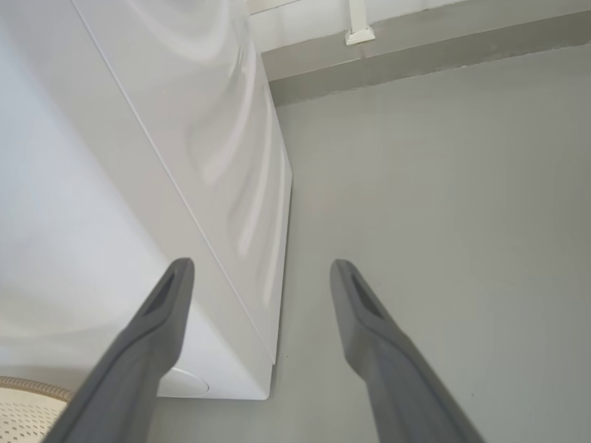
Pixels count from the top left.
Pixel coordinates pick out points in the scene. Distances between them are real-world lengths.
distance from the spot at (432, 296) to the spot at (39, 165) is roughly 452 mm
Comparing the spot at (432, 296) with the spot at (17, 129), the object at greater depth is the spot at (432, 296).
Looking through the camera, the spot at (34, 341) is about 305 mm away.
